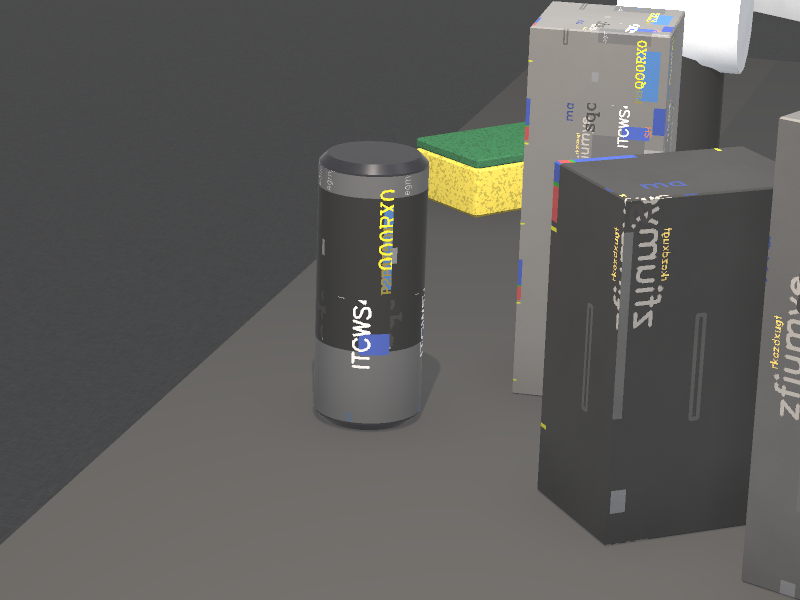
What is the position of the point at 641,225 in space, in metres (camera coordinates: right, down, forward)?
(0.101, -0.031, 1.019)

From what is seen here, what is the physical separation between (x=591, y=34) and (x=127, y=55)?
3.78 m

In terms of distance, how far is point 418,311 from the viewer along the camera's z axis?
117.9cm

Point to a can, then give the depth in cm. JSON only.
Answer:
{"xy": [370, 284], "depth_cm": 116.0}

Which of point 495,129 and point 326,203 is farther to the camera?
point 495,129

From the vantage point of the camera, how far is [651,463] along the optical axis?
1.06 meters

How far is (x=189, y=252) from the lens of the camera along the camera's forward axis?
3.61 metres

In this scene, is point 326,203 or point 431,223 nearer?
point 326,203

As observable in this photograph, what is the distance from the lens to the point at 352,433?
1.18 metres

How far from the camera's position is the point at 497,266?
1453 millimetres

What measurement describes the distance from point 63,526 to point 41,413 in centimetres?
190.9

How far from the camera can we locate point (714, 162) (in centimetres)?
107.7

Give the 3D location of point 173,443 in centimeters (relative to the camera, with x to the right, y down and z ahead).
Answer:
(-10.8, 6.9, 116.2)

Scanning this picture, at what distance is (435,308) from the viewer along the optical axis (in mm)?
1372

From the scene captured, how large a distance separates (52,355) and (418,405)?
79.03 inches

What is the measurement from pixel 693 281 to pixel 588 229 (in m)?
0.05

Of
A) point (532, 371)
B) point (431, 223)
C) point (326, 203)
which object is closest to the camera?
point (326, 203)

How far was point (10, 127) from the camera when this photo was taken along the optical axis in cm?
429.3
